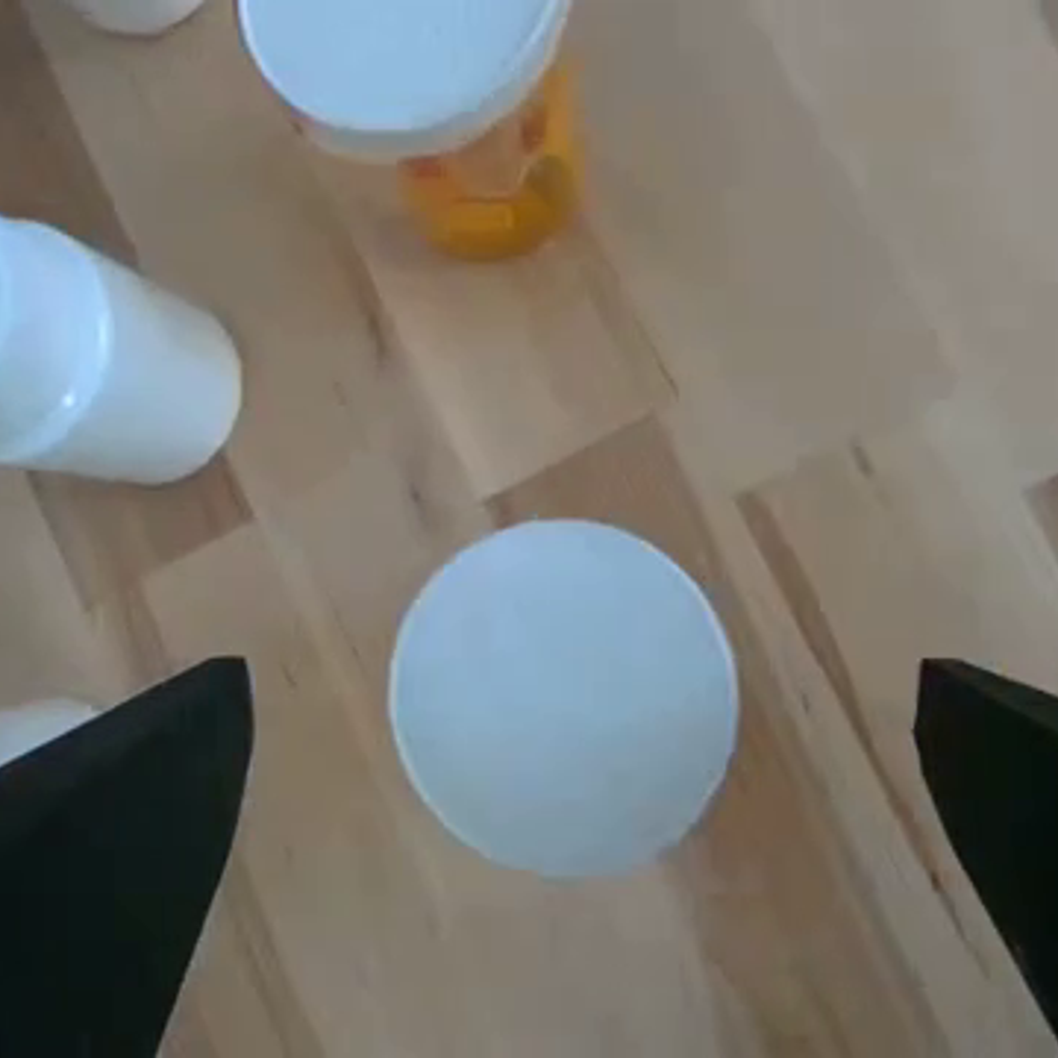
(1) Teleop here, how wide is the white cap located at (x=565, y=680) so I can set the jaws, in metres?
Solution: 0.043 metres
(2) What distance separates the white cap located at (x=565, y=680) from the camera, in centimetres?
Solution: 11.9 centimetres
